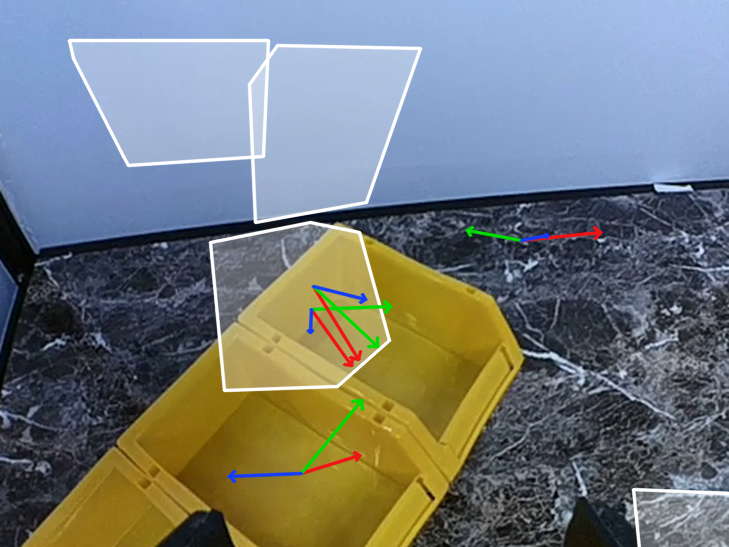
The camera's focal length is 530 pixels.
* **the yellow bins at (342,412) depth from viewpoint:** 32.6 centimetres
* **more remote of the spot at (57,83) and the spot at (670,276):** the spot at (670,276)
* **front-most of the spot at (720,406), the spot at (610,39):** the spot at (720,406)
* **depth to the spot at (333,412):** 33.4 centimetres
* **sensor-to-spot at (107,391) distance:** 40.5 centimetres
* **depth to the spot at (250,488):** 35.3 centimetres
